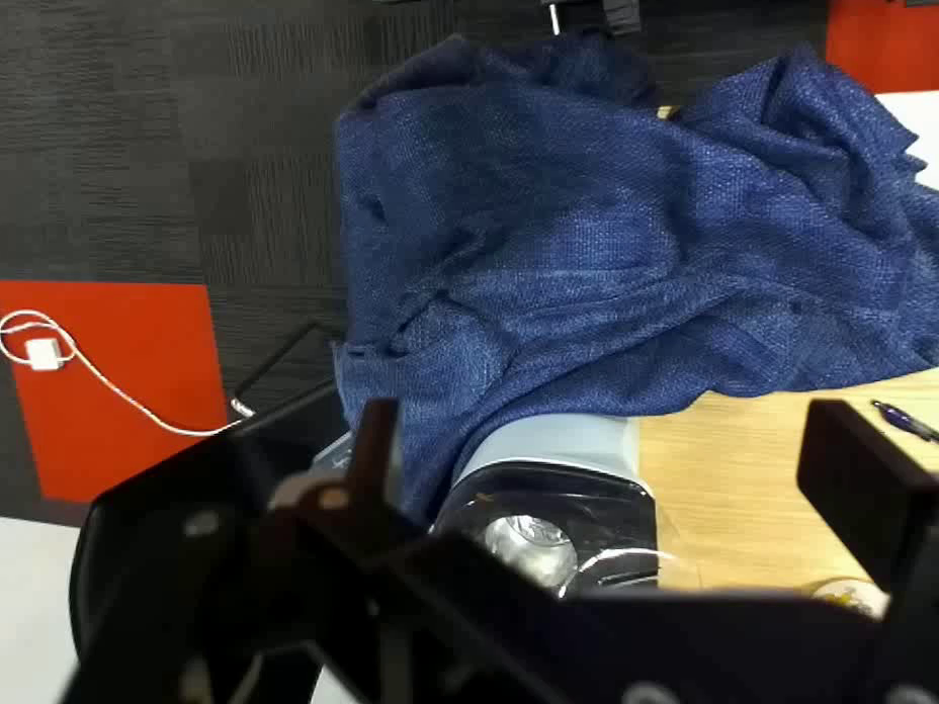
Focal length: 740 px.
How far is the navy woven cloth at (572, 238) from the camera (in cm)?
58.7
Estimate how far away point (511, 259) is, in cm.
58.9
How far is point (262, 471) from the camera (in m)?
1.06
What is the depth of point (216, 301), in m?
1.49
